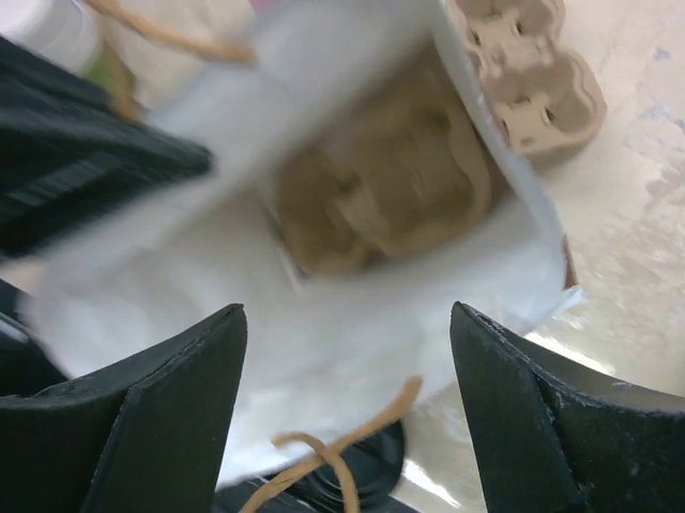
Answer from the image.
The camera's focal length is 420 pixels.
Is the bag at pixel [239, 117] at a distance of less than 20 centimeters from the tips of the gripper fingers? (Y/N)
Y.
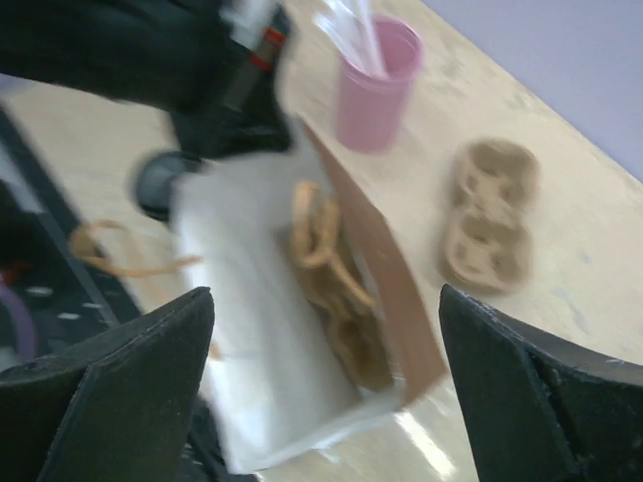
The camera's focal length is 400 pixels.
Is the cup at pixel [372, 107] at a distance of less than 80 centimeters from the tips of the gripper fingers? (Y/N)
Y.
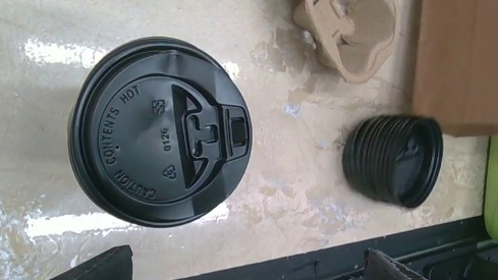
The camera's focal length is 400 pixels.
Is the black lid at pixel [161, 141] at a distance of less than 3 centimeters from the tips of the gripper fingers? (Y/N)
N.
